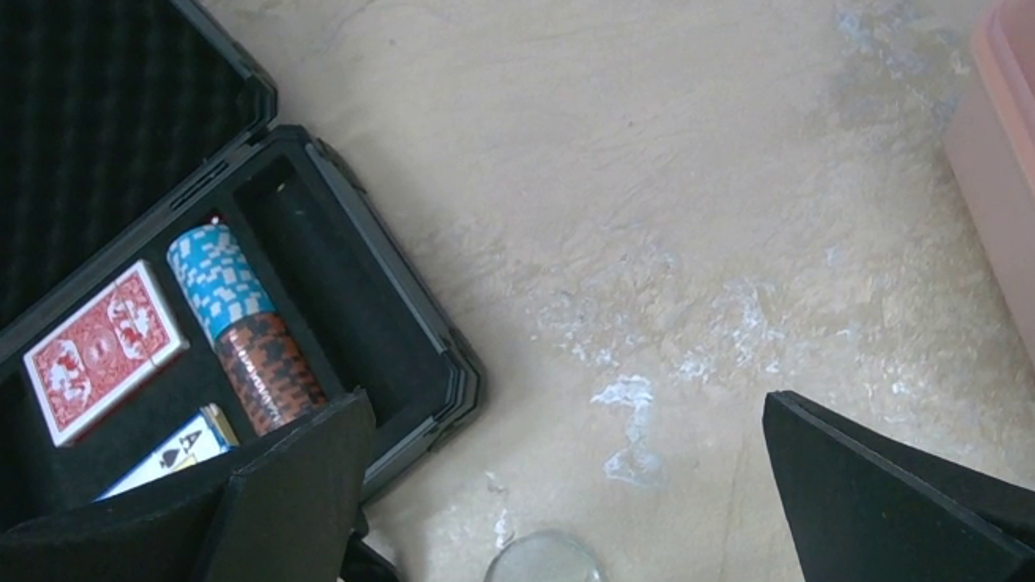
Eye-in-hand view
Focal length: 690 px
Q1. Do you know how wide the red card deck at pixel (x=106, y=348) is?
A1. Around 9.1cm across.

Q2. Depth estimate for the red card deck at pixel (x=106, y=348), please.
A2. About 38.8cm.

